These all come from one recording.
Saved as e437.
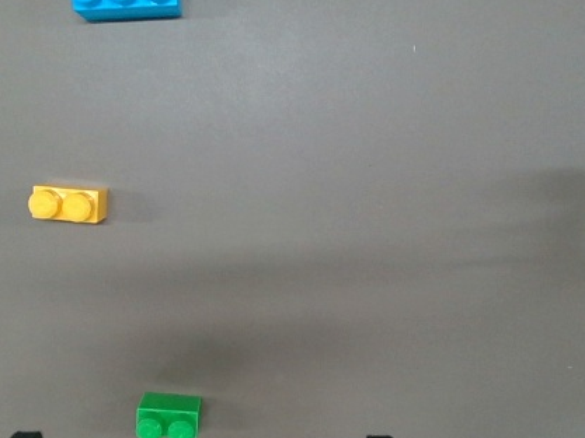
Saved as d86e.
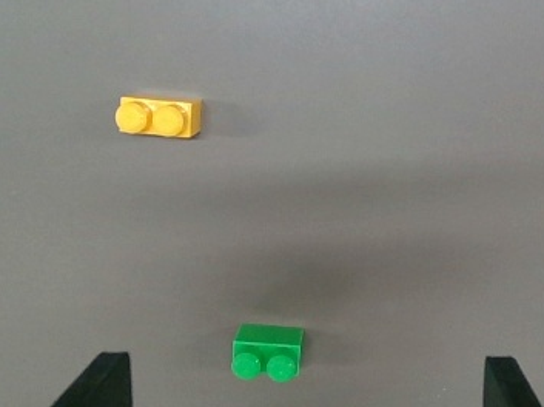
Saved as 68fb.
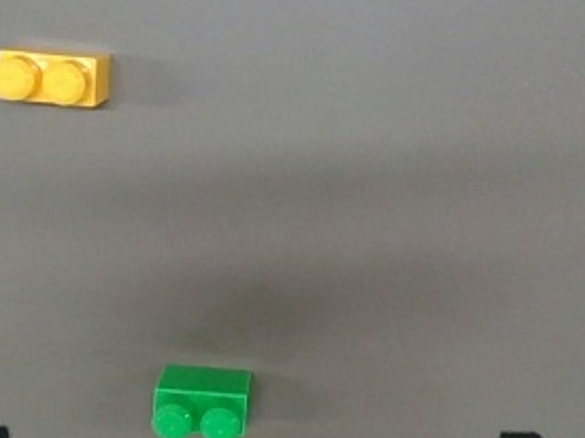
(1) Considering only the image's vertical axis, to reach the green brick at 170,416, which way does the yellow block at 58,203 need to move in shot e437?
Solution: down
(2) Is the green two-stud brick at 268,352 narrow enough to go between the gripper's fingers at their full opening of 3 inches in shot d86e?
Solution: yep
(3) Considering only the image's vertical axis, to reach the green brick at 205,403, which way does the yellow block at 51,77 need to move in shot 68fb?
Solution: down
